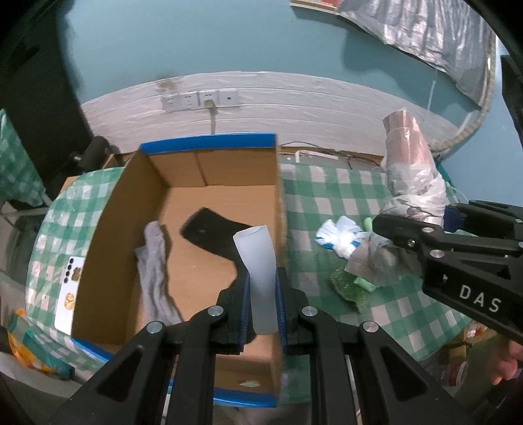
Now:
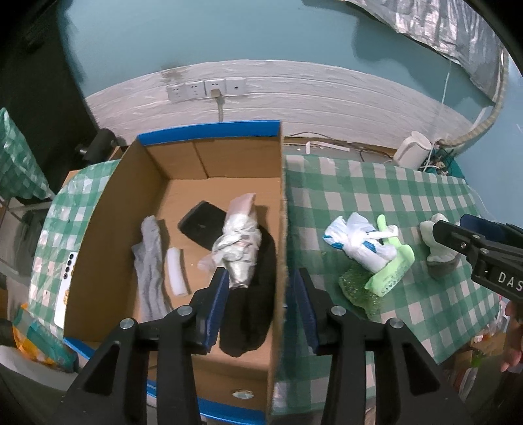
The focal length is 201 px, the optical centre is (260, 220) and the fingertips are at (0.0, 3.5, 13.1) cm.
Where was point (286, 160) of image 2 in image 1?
[281, 169]
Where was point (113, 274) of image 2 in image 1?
[118, 276]
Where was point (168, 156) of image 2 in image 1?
[169, 164]
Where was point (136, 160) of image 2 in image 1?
[139, 168]
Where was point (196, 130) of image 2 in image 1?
[197, 140]
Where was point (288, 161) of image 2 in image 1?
[282, 170]
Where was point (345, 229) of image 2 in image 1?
[334, 231]
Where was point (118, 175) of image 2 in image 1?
[123, 182]
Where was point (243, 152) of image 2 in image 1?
[240, 162]
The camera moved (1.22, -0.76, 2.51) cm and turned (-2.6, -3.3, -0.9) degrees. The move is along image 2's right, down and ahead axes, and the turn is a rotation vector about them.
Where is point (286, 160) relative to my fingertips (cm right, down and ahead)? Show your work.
Match in image 1: (281, 169)
Lens distortion: small
Without the rotation = (281, 169) rotated by (2.6, 3.3, 0.9) degrees = (294, 159)
Disparity in x = 294 − 286 = 8 px, too small to triangulate
Depth by eye ≈ 33.5 cm
Right of the camera ≈ 4.6 cm
Down from the camera ≈ -10.4 cm
Offset = (right, down, depth) − fingertips = (4.6, -10.4, 33.5) − (0.0, 3.5, 13.1) = (4.6, -13.9, 20.4) cm
Would closing now pinch that exact spot? no
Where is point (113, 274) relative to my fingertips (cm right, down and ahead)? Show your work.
Match in image 1: (118, 276)
Lens distortion: too large to triangulate
Depth by eye ≈ 21.3 cm
Right of the camera ≈ -20.0 cm
Down from the camera ≈ 7.4 cm
Offset = (right, down, depth) − fingertips = (-20.0, 7.4, 21.3) − (0.0, 3.5, 13.1) = (-20.0, 3.9, 8.2) cm
Would closing now pinch that exact spot? no
